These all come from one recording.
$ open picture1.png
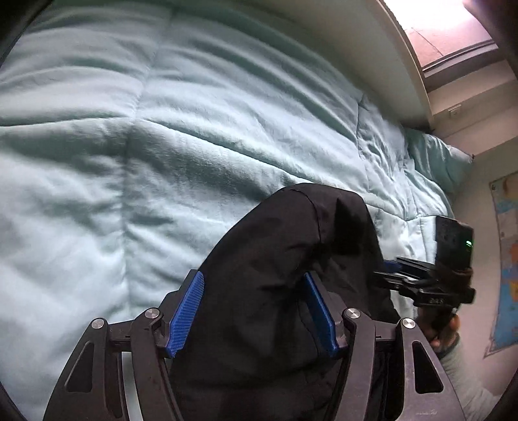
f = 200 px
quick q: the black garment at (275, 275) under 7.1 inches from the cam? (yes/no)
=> yes
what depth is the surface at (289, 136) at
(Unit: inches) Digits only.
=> 7
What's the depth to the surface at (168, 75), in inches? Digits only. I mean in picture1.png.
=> 5
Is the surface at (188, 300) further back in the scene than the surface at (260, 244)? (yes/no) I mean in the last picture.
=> no
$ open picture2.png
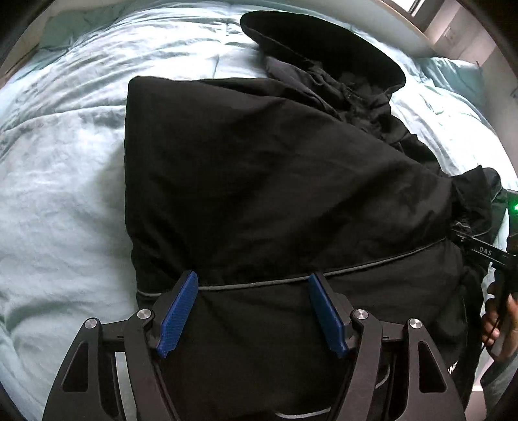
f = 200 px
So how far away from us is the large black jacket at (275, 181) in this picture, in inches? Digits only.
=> 4
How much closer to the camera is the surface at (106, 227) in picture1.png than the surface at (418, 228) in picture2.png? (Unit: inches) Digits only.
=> 1
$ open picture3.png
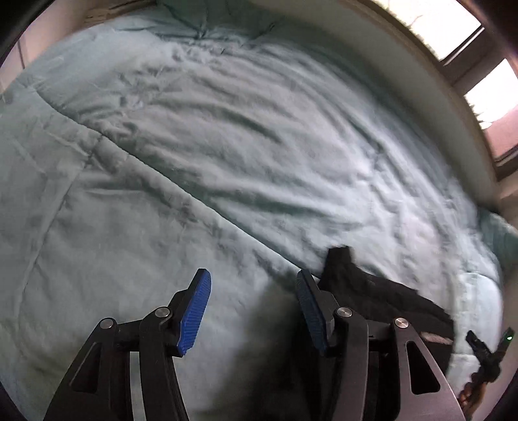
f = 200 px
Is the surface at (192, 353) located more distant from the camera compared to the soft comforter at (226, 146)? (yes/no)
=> no
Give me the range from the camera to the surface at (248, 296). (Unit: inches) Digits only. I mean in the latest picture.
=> 8
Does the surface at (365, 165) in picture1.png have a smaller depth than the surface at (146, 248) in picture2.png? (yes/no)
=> no
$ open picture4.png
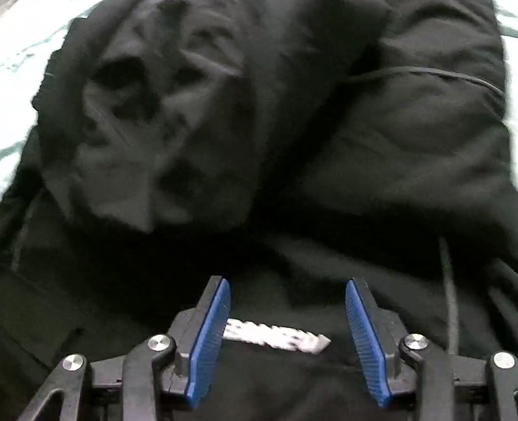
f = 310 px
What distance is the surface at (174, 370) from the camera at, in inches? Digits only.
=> 3
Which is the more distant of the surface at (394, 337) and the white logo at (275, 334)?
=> white logo at (275, 334)
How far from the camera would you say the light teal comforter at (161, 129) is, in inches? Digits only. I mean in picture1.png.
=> 4
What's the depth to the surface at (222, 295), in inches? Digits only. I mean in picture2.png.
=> 4
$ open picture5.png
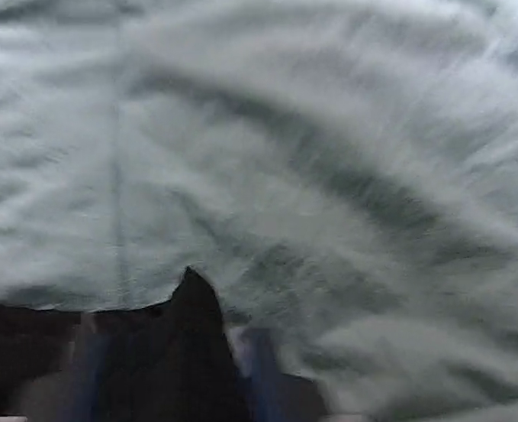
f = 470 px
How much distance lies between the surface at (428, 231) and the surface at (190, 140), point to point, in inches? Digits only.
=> 5
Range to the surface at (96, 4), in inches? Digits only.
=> 12
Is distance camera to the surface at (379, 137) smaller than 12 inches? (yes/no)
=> yes
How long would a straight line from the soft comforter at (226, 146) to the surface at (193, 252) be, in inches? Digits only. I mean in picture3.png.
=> 5
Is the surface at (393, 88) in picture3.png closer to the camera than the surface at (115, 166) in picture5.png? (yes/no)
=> no
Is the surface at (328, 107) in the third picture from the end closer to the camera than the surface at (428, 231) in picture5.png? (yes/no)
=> no
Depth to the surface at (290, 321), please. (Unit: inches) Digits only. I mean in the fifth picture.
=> 8
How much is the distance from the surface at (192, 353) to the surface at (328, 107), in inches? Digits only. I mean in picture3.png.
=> 16
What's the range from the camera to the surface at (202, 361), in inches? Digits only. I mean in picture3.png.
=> 6
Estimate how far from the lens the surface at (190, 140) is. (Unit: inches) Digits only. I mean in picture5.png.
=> 10
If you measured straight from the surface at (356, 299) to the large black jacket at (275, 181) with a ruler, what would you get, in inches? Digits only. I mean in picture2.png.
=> 3
